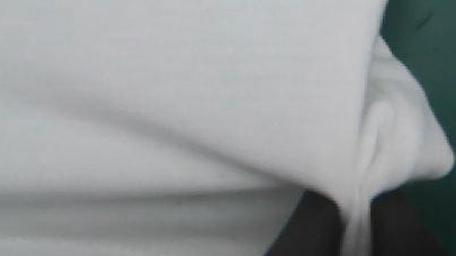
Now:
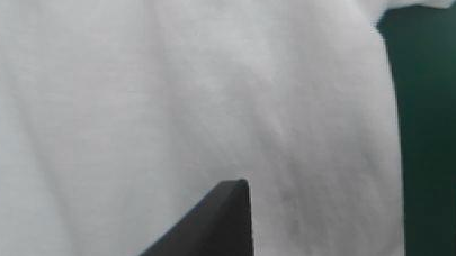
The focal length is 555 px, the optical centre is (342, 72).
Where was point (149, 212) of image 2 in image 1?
out of view
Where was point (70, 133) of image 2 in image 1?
out of view
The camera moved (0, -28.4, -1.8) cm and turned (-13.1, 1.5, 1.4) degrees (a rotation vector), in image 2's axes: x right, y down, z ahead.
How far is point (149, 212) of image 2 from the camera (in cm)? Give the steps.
In image 1: out of view, so can't triangulate
Estimated depth: about 16.3 cm
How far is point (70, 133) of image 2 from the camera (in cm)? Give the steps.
In image 1: out of view, so can't triangulate
Estimated depth: about 16.4 cm
